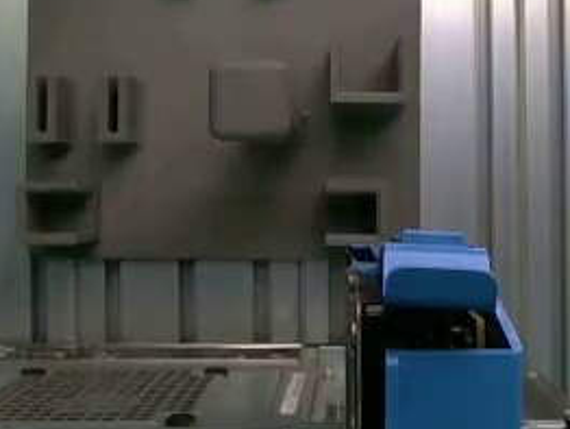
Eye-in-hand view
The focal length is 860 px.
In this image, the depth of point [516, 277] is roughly 45.4 cm.
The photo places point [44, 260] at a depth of 47.4 cm.
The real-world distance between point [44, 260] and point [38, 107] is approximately 8.4 cm.
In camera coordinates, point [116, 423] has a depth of 30.6 cm.
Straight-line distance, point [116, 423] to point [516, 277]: 23.8 cm.
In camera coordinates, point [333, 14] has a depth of 44.9 cm.
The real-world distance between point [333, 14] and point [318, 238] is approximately 11.8 cm.
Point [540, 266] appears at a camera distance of 45.3 cm.
